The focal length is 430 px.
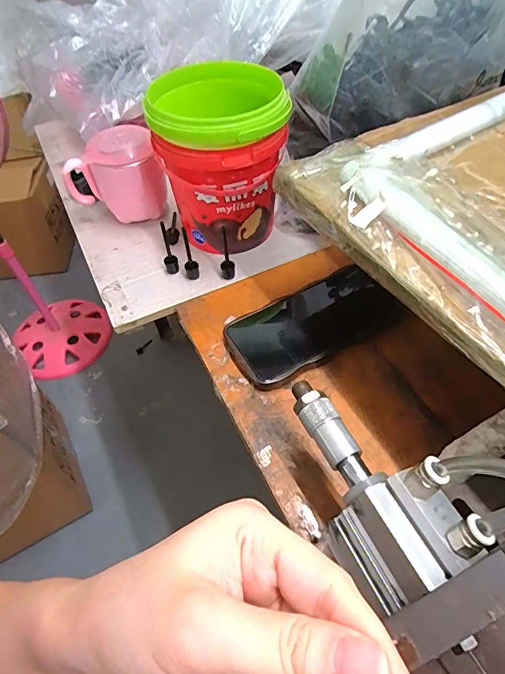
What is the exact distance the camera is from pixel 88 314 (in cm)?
135.0

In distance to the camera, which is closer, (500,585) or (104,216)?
(500,585)

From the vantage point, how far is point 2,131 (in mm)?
814

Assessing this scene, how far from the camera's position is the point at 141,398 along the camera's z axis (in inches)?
47.01

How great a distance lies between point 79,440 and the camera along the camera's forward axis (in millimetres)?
1146

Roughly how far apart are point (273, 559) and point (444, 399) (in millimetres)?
255

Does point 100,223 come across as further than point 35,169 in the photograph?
No

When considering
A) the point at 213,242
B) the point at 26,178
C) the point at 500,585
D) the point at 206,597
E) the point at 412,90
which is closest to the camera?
the point at 206,597

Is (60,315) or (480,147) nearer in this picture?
(480,147)

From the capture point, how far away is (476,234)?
0.875ft

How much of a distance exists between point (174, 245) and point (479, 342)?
35.5 centimetres

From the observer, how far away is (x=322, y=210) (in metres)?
0.313

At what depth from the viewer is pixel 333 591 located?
13.7 centimetres

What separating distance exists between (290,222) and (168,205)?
15.4 centimetres

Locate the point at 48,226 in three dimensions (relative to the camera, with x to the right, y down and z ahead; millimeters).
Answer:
(-683, -370, 1433)

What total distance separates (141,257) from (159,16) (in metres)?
0.346

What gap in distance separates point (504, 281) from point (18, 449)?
741 millimetres

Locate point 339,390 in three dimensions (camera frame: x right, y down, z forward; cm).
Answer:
(7.5, 4.5, 36.5)

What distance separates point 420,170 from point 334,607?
289mm

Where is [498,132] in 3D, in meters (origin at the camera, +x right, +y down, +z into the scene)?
(0.200, -0.166, 0.348)

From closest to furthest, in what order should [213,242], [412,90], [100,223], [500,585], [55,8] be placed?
[500,585] < [412,90] < [213,242] < [100,223] < [55,8]

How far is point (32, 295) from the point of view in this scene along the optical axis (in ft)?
4.112

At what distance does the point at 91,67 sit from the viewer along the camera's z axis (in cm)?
54.5
